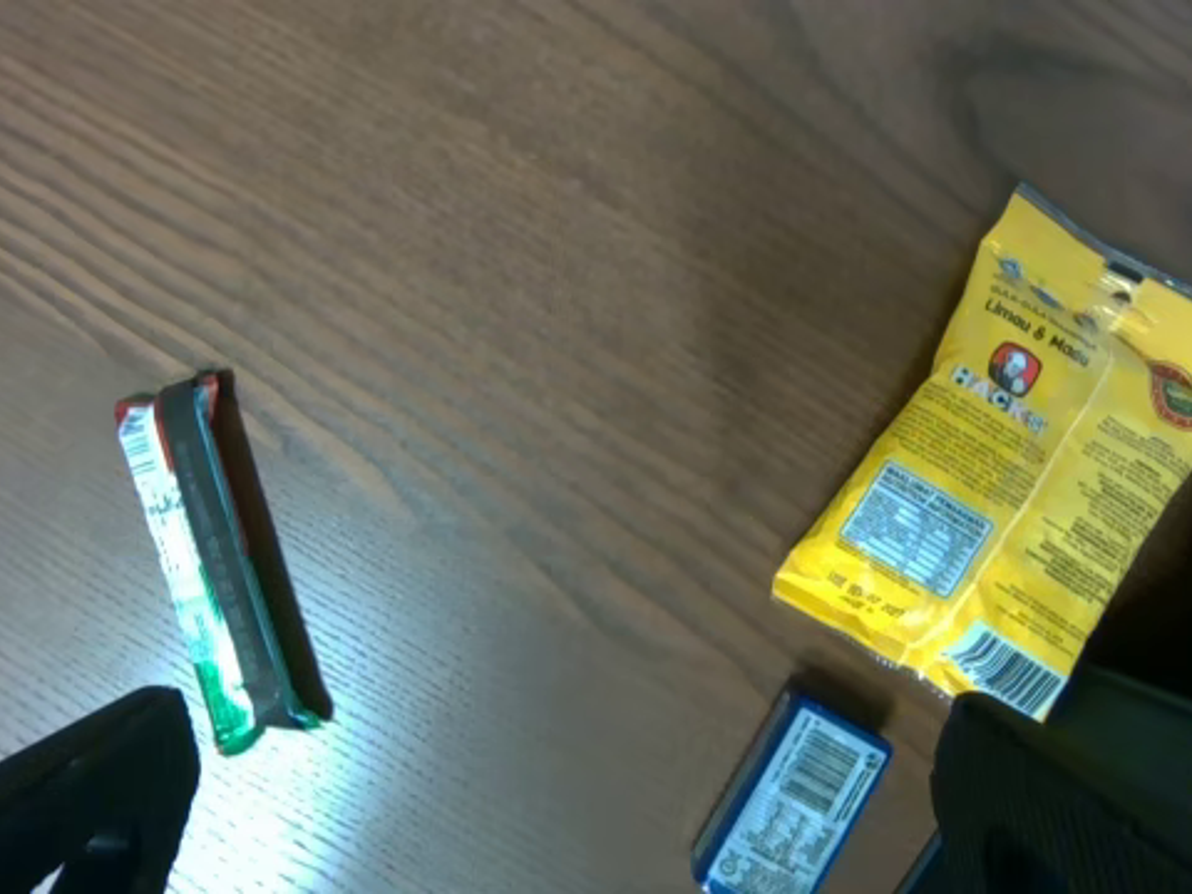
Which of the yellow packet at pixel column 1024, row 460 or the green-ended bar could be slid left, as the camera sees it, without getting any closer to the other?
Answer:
the green-ended bar
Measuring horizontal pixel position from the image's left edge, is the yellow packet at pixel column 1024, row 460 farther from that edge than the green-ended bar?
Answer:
yes
